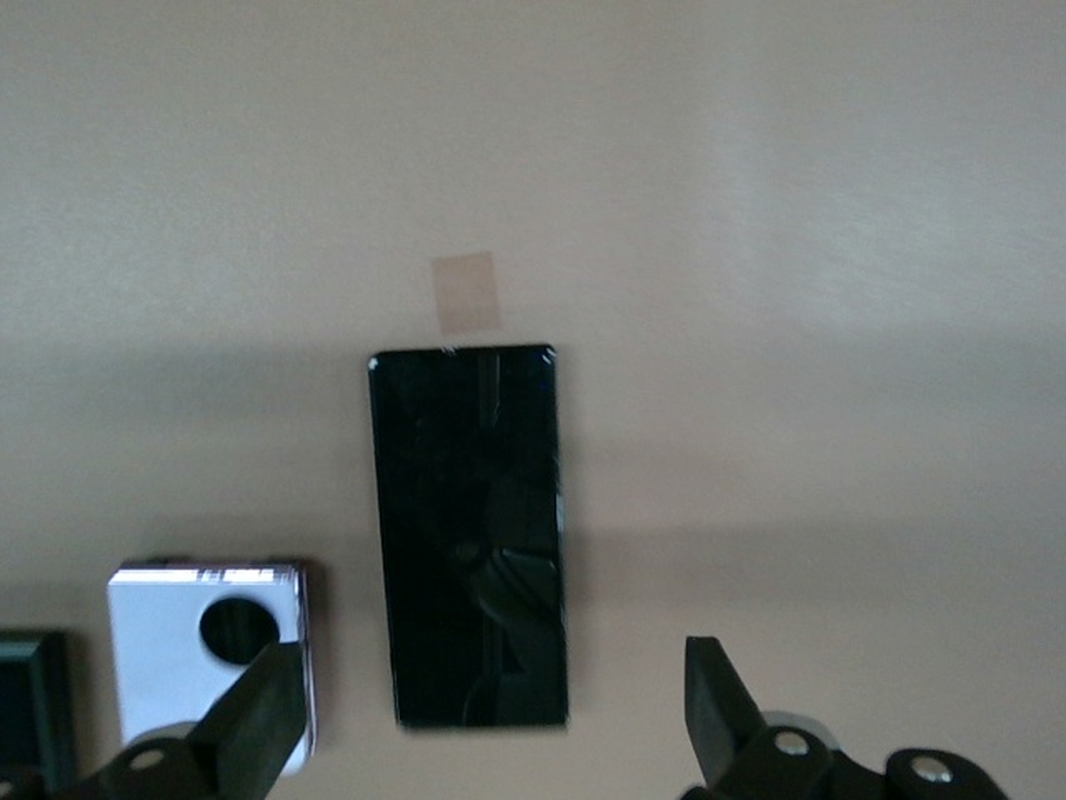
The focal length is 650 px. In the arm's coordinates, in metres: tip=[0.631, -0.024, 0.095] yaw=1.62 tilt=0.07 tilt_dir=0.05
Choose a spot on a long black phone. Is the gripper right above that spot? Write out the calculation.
Long black phone: at (470, 535)
Going straight down, the gripper lands at: (511, 530)
Error right in the image ~ -0.016 m
Error up in the image ~ -0.001 m
Image right, in the arm's axes = (cos(yaw), sin(yaw)) = (cos(1.62), sin(1.62)) = (-0.049, 0.999)
Image up, in the arm's axes = (-sin(yaw), cos(yaw)) = (-0.999, -0.049)
Move = error right * image right + error up * image up = -0.016 * (-0.049, 0.999) + (-0.001) * (-0.999, -0.049) = (0.002, -0.016) m
Target = tip + move = (0.631, -0.024) + (0.002, -0.016) = (0.633, -0.040) m
Length of the move = sqrt(0.002**2 + (-0.016)**2) = 0.016 m
Lined up (within 0.02 m)? 0.016 < 0.02, so yes
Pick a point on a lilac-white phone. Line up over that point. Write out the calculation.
Lilac-white phone: at (177, 642)
Going straight down, the gripper lands at: (511, 530)
Error right in the image ~ -0.134 m
Error up in the image ~ -0.043 m
Image right, in the arm's axes = (cos(yaw), sin(yaw)) = (cos(1.62), sin(1.62)) = (-0.049, 0.999)
Image up, in the arm's axes = (-sin(yaw), cos(yaw)) = (-0.999, -0.049)
Move = error right * image right + error up * image up = -0.134 * (-0.049, 0.999) + (-0.043) * (-0.999, -0.049) = (0.050, -0.132) m
Target = tip + move = (0.631, -0.024) + (0.050, -0.132) = (0.681, -0.156) m
Length of the move = sqrt(0.050**2 + (-0.132)**2) = 0.141 m
Lined up before the move (within 0.02 m)? 0.141 >= 0.02, so no
